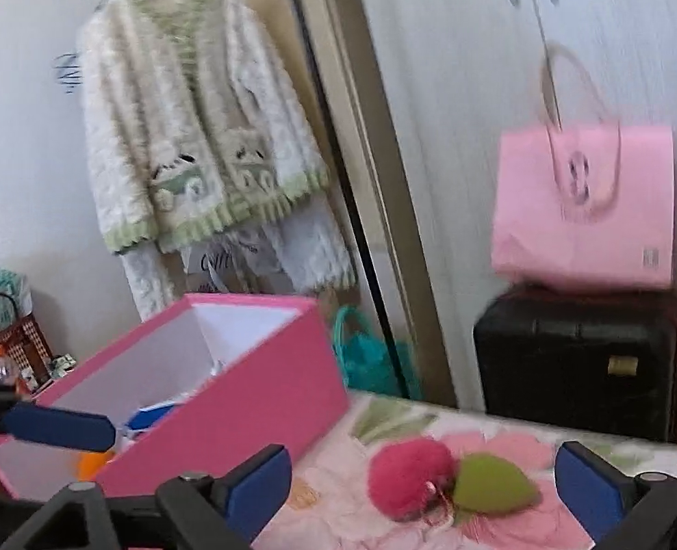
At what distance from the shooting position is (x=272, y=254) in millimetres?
1548

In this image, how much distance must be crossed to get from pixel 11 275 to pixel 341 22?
112.4cm

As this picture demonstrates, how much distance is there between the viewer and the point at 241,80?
3.720 feet

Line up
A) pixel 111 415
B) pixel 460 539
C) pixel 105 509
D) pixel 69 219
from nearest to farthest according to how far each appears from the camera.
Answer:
pixel 105 509 < pixel 460 539 < pixel 111 415 < pixel 69 219

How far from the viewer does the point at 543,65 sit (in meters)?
0.795

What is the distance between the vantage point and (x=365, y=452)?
390 mm

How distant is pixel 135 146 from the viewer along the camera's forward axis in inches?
39.56

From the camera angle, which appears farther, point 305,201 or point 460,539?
point 305,201

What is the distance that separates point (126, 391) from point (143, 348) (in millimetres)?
48

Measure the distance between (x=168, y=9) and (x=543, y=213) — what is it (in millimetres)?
931

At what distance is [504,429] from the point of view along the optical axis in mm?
365

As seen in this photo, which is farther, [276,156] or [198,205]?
[276,156]

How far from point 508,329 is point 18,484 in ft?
2.398

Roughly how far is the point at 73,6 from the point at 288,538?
173.9 centimetres

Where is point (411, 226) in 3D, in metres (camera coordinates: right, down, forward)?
(0.191, -0.130, 1.338)

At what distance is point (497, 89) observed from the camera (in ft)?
2.843

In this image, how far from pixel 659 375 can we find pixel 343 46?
0.994 m

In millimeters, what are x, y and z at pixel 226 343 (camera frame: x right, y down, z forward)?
(-121, 71, 539)

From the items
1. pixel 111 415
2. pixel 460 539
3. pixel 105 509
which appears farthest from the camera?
pixel 111 415

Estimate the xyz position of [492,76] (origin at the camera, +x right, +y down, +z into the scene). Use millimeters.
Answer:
(268, -372, 863)

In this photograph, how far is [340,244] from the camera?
54.05 inches

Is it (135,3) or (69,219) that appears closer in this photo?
(135,3)

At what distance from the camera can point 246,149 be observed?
3.799 feet
